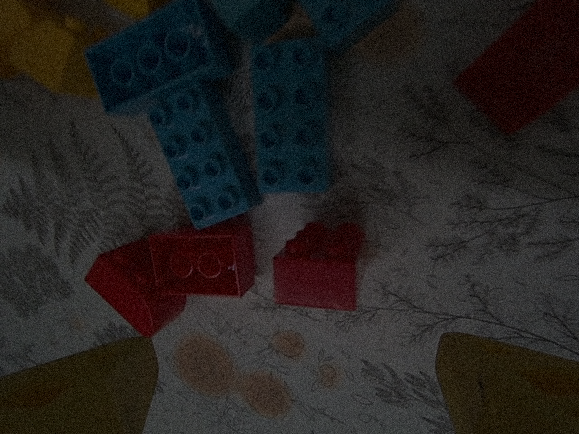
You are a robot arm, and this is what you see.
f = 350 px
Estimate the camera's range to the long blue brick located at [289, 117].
around 5.9 in

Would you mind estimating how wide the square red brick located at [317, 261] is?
around 1.2 in

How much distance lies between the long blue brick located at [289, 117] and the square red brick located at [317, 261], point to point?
around 2.5 in

